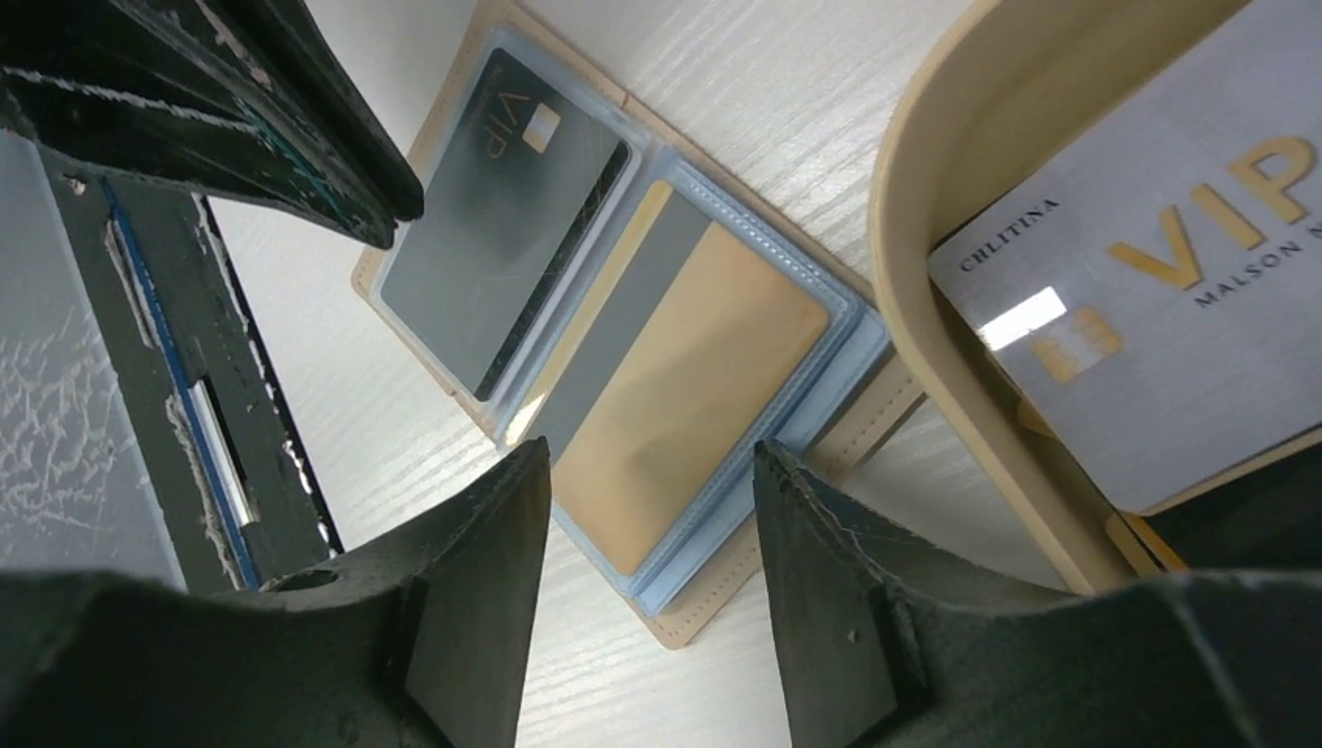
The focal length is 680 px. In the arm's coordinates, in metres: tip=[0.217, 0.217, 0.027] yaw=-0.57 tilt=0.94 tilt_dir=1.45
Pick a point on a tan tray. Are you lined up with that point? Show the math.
Tan tray: at (1034, 63)
Spot straight below the gripper: (676, 444)
Gap right in the picture ≈ 0.072 m
Gap up in the picture ≈ 0.072 m
Picture right, in the arm's axes = (cos(yaw), sin(yaw)) = (cos(-0.57), sin(-0.57)) = (0.842, -0.540)
Picture up, in the arm's axes = (-sin(yaw), cos(yaw)) = (0.540, 0.842)
Move = gap right · picture right + gap up · picture up = 0.072 · (0.842, -0.540) + 0.072 · (0.540, 0.842) = (0.100, 0.022) m
New position = tip + move = (0.217, 0.217) + (0.100, 0.022) = (0.317, 0.239) m
Length of the move = √(0.100² + 0.022²) = 0.102 m
Lined up (within 0.02 m)? 0.102 ≥ 0.02, so no
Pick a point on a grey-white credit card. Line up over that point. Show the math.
Grey-white credit card: at (535, 159)
Spot straight below the gripper: (676, 444)
Gap right in the picture ≈ -0.045 m
Gap up in the picture ≈ 0.072 m
Picture right, in the arm's axes = (cos(yaw), sin(yaw)) = (cos(-0.57), sin(-0.57)) = (0.842, -0.540)
Picture up, in the arm's axes = (-sin(yaw), cos(yaw)) = (0.540, 0.842)
Move = gap right · picture right + gap up · picture up = -0.045 · (0.842, -0.540) + 0.072 · (0.540, 0.842) = (0.001, 0.085) m
New position = tip + move = (0.217, 0.217) + (0.001, 0.085) = (0.218, 0.302) m
Length of the move = √(0.001² + 0.085²) = 0.085 m
Lined up already (within 0.02 m)? 0.085 ≥ 0.02, so no
